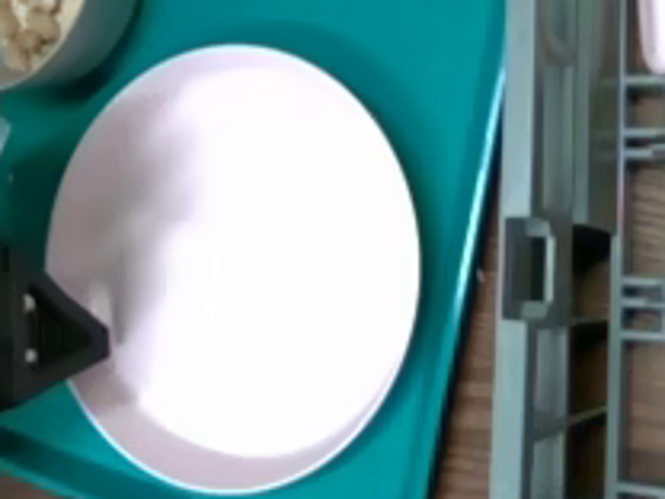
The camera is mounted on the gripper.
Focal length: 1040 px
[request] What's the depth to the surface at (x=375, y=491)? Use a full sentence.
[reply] In this image, the depth of the surface at (x=375, y=491) is roughly 42.2 centimetres.
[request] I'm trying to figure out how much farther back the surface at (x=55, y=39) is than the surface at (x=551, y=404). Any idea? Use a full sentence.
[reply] Subtracting the depth of the surface at (x=551, y=404) from that of the surface at (x=55, y=39) gives 17.0 centimetres.
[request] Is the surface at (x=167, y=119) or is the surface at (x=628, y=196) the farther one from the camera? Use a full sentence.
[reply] Given the surface at (x=167, y=119) and the surface at (x=628, y=196), the farther one from the lens is the surface at (x=167, y=119).
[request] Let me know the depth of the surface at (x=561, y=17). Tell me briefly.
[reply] The camera depth at the surface at (x=561, y=17) is 31.9 centimetres.
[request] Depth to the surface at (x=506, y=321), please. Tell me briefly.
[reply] The depth of the surface at (x=506, y=321) is 29.6 centimetres.
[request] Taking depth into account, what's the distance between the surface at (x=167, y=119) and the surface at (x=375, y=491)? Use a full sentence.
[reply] Taking depth into account, the surface at (x=167, y=119) and the surface at (x=375, y=491) are 18.5 centimetres apart.
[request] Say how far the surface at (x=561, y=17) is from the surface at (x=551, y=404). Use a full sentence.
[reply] distance from the surface at (x=561, y=17) to the surface at (x=551, y=404) is roughly 12.0 centimetres
